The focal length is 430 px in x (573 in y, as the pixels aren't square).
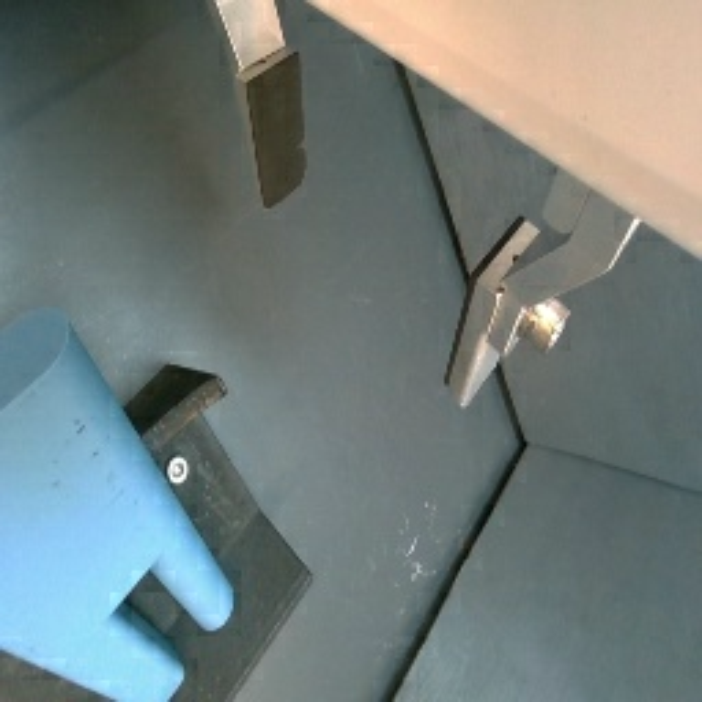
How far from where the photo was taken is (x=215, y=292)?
22.5 centimetres

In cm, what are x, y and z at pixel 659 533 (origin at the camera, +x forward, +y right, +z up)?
(35.0, 26.1, -11.3)

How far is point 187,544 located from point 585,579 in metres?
0.31

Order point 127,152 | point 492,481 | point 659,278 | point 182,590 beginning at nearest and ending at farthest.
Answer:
point 182,590
point 127,152
point 659,278
point 492,481

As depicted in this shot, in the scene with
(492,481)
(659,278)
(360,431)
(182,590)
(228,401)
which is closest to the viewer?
(182,590)

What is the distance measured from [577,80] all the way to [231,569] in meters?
0.21

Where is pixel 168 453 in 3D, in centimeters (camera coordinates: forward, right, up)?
(20.6, -8.4, -3.7)

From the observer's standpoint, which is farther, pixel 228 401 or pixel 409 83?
pixel 409 83

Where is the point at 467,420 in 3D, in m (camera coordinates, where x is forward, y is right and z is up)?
(0.343, 0.100, -0.042)

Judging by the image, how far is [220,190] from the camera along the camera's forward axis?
22.6 cm

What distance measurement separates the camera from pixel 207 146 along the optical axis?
8.73 inches

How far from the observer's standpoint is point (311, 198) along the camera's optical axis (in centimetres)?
25.8

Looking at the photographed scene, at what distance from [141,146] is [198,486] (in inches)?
5.03

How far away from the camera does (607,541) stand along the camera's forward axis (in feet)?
1.13

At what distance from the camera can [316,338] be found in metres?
0.26

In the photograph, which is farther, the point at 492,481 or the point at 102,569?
the point at 492,481

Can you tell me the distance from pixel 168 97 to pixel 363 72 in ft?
0.42

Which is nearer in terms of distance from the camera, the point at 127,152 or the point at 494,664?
the point at 127,152

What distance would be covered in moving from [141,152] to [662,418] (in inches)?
15.85

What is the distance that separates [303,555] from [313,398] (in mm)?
71

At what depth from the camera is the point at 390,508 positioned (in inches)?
11.75

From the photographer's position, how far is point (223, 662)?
0.658 feet

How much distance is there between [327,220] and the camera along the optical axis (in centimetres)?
26.5
